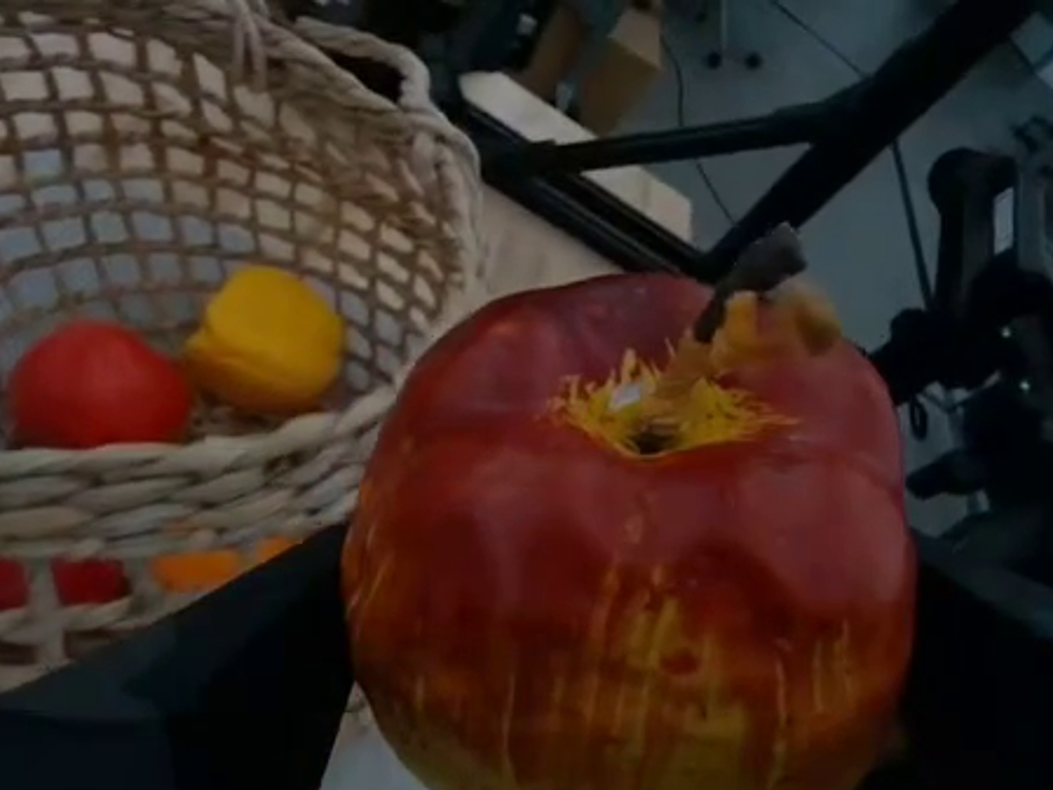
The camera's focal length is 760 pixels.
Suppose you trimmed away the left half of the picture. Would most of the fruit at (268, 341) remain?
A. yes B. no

B

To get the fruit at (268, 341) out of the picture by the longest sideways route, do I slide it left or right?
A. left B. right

B

